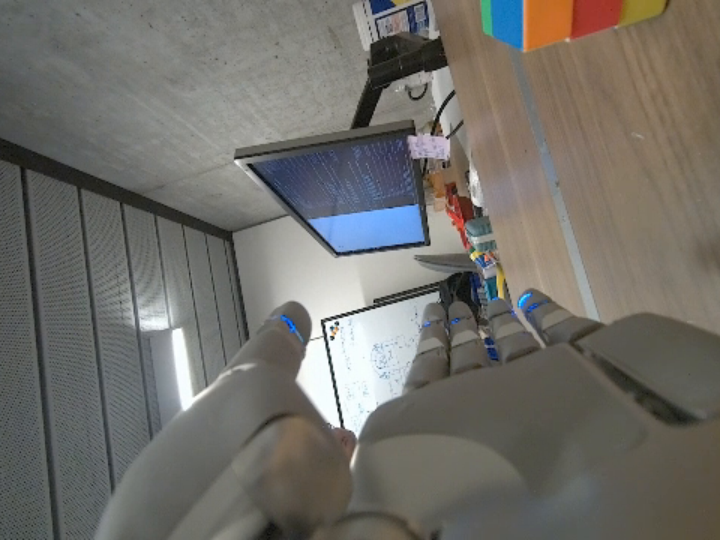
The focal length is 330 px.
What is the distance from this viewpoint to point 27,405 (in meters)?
1.24

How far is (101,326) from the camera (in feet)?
5.09

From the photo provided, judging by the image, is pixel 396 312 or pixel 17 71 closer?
pixel 17 71

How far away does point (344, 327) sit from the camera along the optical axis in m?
2.04

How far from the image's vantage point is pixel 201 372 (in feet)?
6.45

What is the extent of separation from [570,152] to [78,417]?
1.74 metres

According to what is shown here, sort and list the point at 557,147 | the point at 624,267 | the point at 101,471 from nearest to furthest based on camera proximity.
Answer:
the point at 624,267 → the point at 557,147 → the point at 101,471

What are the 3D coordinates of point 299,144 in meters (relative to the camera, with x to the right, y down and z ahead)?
(-0.113, -0.222, 0.677)

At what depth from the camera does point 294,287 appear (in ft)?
8.11

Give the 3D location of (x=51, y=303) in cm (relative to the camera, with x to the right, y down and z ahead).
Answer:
(-115.4, 12.3, 141.0)

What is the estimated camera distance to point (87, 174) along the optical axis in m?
1.72

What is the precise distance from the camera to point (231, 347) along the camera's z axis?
2.25 meters

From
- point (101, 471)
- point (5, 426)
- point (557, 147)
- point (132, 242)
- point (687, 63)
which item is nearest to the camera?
point (687, 63)

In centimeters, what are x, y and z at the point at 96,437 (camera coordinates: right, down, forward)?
(-100.2, 59.7, 138.9)

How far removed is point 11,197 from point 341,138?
1.45 meters

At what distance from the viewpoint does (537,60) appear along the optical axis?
0.23 m

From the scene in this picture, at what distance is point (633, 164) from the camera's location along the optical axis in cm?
15.0

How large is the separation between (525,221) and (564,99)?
0.14m

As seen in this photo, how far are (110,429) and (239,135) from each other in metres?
1.26

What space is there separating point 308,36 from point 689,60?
1348mm

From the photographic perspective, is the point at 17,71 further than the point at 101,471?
No

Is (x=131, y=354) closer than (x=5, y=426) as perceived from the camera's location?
No

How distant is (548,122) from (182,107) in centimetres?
154.2
